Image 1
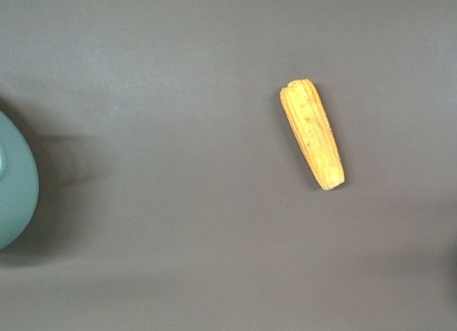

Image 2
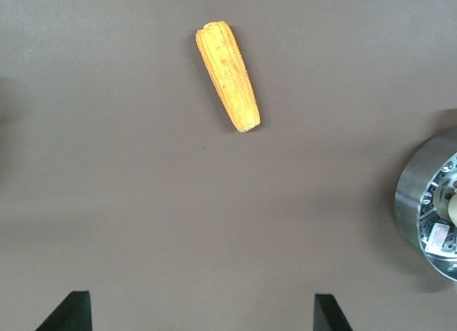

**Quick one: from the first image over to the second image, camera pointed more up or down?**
Down

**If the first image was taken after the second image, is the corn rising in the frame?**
No

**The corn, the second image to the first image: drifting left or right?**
Right

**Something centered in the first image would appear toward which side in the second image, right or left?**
Left

